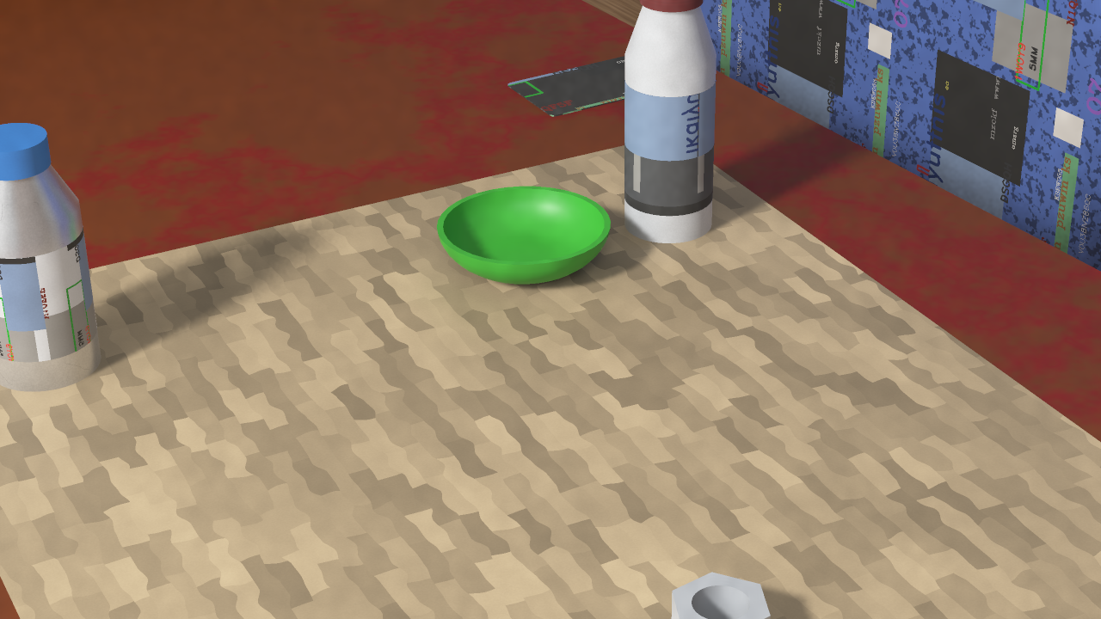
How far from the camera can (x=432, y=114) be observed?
1148 millimetres

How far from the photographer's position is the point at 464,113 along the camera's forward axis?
1.149m

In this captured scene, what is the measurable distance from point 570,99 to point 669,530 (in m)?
0.421

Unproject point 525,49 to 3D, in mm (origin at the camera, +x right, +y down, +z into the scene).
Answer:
(-15, -156, 1231)

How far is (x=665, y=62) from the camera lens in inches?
37.87

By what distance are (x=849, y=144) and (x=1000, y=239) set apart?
5.07 inches

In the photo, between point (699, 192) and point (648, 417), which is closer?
point (648, 417)

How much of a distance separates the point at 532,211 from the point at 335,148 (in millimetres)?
150

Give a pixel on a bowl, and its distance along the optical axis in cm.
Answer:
(524,233), 100.8 cm

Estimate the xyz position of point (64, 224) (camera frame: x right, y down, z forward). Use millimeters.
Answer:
(-205, -36, 866)

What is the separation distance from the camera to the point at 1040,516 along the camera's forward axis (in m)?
0.800

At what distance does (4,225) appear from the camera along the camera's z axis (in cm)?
85.5

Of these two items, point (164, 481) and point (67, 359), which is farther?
point (67, 359)

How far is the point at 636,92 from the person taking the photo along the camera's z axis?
0.976m

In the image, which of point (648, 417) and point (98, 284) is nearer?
point (648, 417)

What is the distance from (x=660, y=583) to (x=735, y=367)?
161 mm

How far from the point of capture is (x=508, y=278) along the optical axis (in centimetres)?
95.1

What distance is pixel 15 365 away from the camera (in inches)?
34.93
